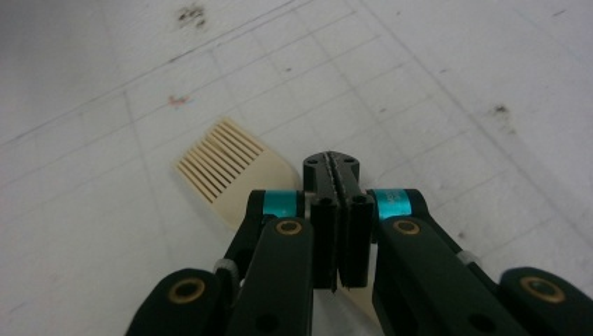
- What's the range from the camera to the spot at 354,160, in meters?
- 0.092 m
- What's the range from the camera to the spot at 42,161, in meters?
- 0.142 m
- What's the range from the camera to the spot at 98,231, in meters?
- 0.122 m
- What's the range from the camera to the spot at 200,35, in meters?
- 0.159 m
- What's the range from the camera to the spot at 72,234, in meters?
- 0.124 m
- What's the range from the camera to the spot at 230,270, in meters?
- 0.063 m
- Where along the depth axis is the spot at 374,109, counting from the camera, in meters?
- 0.125 m
